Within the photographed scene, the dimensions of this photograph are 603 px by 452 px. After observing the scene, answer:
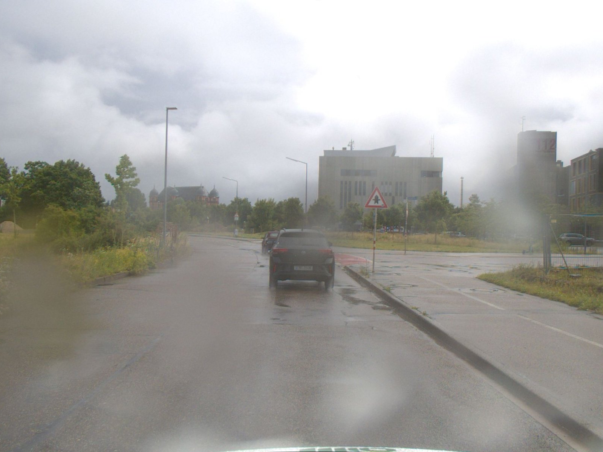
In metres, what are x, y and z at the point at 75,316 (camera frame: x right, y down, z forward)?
(-3.99, 1.53, 10.85)

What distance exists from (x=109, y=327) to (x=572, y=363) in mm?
6760

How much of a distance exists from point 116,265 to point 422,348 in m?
14.0

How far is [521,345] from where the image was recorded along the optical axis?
7.78 meters

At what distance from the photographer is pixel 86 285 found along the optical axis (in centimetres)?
1621

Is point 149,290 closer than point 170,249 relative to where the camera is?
Yes

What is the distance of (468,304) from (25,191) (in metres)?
48.0

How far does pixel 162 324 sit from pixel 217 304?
2.64 metres

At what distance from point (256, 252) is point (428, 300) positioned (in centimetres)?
485

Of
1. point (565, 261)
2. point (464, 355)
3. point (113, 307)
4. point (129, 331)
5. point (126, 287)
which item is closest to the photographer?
point (464, 355)

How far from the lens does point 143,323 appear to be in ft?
32.9

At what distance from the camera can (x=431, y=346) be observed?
27.1 ft

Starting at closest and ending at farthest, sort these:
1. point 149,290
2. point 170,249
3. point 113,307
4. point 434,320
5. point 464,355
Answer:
point 464,355 → point 434,320 → point 113,307 → point 149,290 → point 170,249

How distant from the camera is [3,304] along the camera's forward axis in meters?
11.1

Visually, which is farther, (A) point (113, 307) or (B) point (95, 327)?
(A) point (113, 307)

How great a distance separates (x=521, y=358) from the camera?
6973 mm

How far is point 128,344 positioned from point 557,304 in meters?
8.47

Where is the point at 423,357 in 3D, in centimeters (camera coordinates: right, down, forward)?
(153, 157, 764)

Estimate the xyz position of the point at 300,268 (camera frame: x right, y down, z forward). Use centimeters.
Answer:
(-4, 103, 1559)

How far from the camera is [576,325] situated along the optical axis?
31.5 ft

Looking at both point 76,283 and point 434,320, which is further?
point 76,283

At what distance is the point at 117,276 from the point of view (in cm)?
1914

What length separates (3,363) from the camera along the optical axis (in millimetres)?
7125
